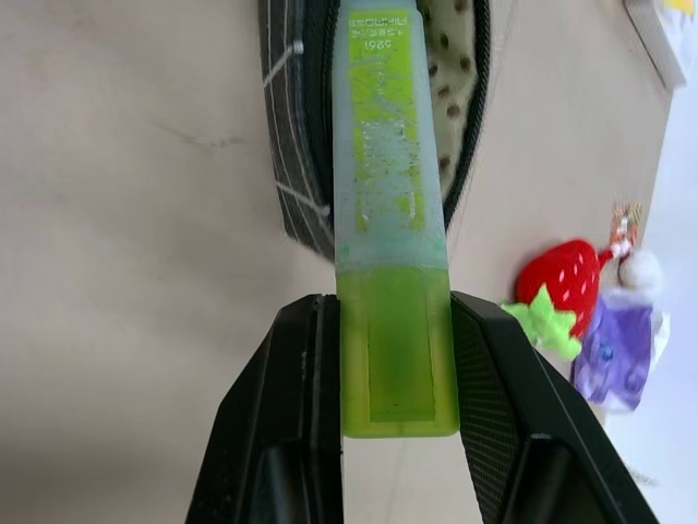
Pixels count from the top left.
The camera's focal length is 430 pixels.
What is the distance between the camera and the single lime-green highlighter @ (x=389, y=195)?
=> Around 0.099 metres.
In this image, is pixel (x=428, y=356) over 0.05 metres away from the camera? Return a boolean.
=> True
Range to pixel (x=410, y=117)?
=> Depth: 0.107 metres.
